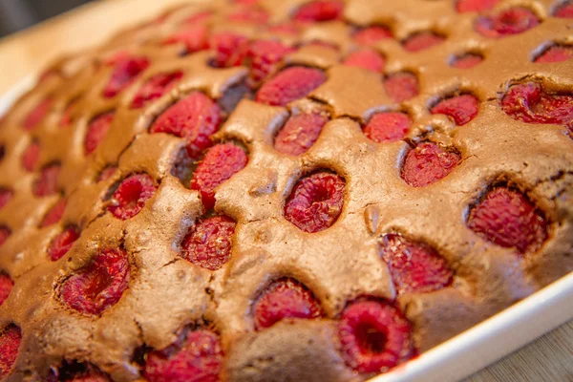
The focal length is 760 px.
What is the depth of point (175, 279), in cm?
19.2
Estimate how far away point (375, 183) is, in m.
0.197
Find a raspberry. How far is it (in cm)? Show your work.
Pixel: (509, 221)
Opposite edges: (475, 206), (546, 236)
Span in pixels = √((546 − 475)² + (236 − 206)²) = 77 px
True span ≈ 1.9 cm
Distance = focal length × true span / span in pixels = 760 × 1.9 / 77 = 18.8 cm
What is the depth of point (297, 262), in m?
0.188
